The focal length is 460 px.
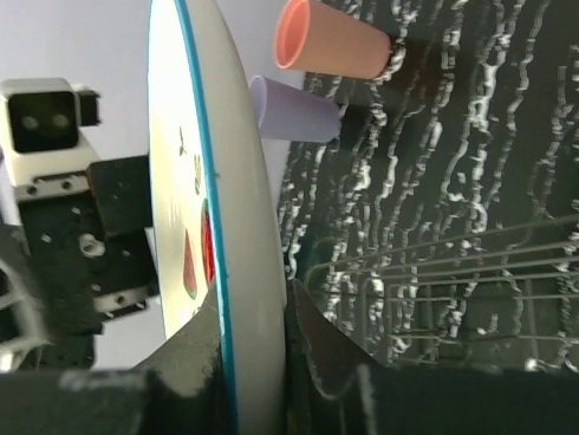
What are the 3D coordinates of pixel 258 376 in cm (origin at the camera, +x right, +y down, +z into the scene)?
(-0.6, 3.0, 8.8)

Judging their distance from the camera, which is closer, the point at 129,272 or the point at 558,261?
the point at 129,272

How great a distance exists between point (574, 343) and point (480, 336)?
0.087m

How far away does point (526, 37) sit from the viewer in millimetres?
418

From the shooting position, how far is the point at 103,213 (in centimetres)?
28.1

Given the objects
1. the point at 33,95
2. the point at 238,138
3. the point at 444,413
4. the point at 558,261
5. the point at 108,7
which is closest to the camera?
the point at 444,413

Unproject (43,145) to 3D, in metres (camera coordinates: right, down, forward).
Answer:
(-0.156, -0.045, 0.286)

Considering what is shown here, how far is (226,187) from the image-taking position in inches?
3.68

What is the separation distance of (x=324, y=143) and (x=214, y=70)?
2.029 feet

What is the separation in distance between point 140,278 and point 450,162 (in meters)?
0.340

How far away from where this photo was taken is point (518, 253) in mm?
406

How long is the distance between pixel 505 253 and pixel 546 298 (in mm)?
53

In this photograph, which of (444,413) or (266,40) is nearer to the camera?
(444,413)

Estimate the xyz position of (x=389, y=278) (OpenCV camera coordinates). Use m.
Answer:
(0.118, 0.072, 0.553)

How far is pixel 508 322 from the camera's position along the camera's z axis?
1.337 ft

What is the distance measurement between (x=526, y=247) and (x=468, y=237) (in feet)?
0.202

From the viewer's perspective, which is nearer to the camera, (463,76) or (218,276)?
(218,276)

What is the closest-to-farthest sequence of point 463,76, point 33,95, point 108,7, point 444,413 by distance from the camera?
point 444,413
point 33,95
point 463,76
point 108,7

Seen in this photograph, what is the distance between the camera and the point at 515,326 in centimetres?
40.1

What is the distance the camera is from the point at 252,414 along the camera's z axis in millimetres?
86

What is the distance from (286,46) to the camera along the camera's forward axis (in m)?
0.589

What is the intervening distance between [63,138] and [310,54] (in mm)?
331

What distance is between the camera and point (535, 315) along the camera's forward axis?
1.267 feet
